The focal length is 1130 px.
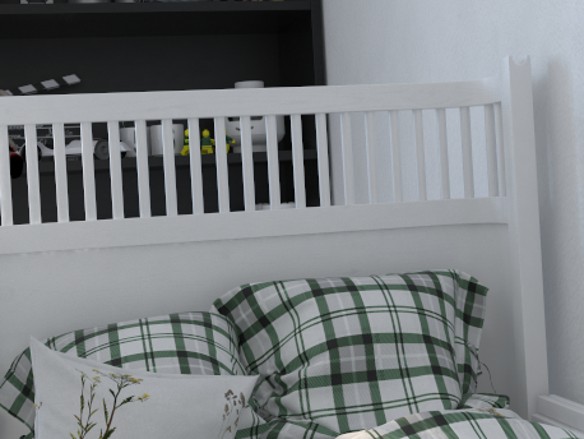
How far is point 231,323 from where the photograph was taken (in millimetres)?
1272

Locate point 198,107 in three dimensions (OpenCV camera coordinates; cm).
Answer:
(-11, -13, 133)

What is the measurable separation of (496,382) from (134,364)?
48cm

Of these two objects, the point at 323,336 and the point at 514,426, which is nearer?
the point at 514,426

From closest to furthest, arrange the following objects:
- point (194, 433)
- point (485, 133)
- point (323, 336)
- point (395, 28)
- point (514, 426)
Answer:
point (514, 426), point (194, 433), point (323, 336), point (485, 133), point (395, 28)

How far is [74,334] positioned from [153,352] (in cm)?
11

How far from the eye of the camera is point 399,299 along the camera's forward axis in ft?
4.08

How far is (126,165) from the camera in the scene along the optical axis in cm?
220

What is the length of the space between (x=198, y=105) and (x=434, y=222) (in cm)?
32

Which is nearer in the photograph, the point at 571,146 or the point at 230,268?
the point at 571,146

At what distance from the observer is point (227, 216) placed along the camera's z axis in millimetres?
1335

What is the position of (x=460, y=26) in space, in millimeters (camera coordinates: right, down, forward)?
(235, -268, 1557)

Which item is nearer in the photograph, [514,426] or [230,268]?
[514,426]

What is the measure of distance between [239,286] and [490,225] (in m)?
0.33

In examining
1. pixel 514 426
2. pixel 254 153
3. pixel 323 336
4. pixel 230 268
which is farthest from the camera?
pixel 254 153

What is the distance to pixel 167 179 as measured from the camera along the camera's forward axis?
1.32 metres

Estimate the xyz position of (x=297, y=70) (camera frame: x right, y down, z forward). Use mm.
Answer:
(13, -319, 2422)

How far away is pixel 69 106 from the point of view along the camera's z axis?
4.24 ft

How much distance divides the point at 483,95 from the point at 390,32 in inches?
20.7

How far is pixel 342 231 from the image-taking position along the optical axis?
137cm

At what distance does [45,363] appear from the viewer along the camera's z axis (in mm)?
1059

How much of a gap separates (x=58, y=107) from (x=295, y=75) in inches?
47.4

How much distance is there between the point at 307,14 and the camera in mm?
2302
